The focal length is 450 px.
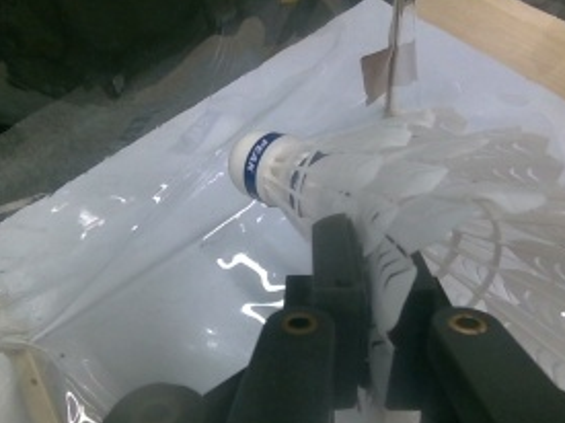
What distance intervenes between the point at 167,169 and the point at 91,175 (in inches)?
1.89

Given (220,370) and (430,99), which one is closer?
(220,370)

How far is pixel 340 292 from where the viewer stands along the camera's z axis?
3.14 inches

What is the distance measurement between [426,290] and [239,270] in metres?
0.157

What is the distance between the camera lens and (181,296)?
0.743 ft

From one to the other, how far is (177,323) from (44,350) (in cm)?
6.3

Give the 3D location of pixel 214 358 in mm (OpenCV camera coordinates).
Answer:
(-31, 68, 207)

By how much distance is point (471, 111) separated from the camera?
269 millimetres

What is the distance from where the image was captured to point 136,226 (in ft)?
0.833

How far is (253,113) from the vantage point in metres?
0.288

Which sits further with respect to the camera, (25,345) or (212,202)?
(212,202)

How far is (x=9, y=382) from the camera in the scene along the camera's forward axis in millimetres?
214

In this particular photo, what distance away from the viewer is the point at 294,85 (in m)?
0.296

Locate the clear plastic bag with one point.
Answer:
(138, 255)

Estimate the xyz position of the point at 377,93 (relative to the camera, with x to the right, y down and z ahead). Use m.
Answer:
(0.054, -0.068, 0.254)

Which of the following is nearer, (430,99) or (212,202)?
(212,202)

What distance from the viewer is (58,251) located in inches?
9.90

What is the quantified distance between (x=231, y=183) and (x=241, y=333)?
0.089 m
